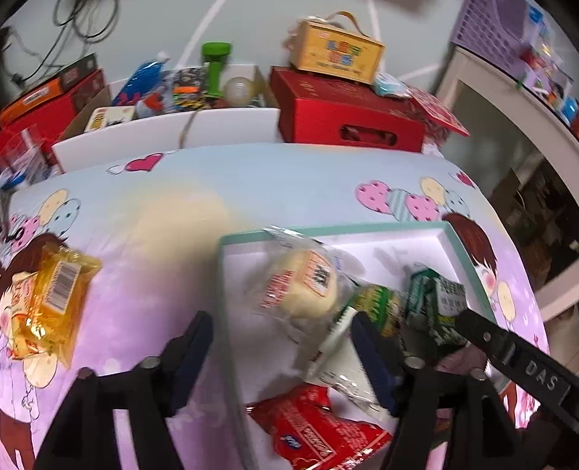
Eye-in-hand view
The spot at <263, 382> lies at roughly 6.4 in from the camera.
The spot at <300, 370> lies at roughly 6.8 in from the camera.
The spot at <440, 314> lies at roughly 6.5 in from the camera.
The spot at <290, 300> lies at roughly 6.2 in from the camera.
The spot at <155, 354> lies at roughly 6.2 in from the camera.
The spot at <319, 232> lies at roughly 9.2 in from the camera.
